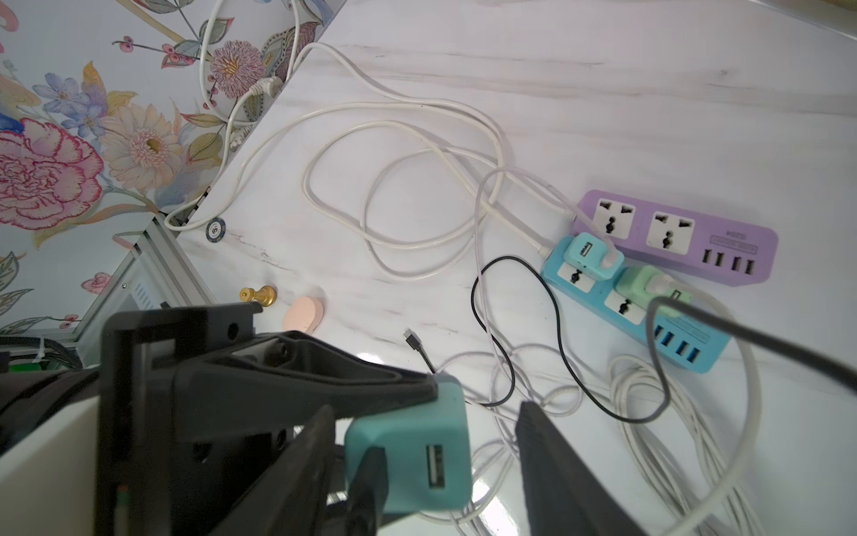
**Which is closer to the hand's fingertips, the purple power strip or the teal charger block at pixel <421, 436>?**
My pick is the teal charger block.

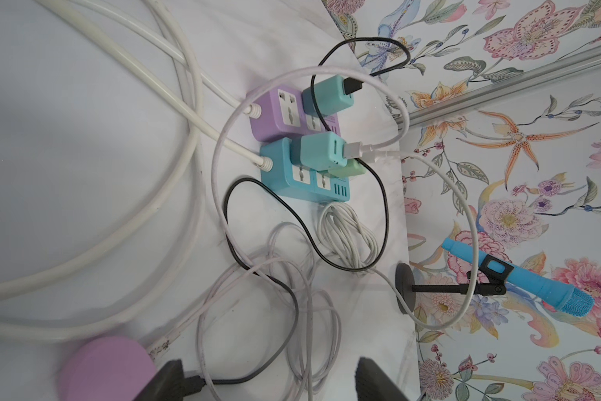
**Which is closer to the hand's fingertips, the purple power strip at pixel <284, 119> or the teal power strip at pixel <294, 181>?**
My pick is the teal power strip.

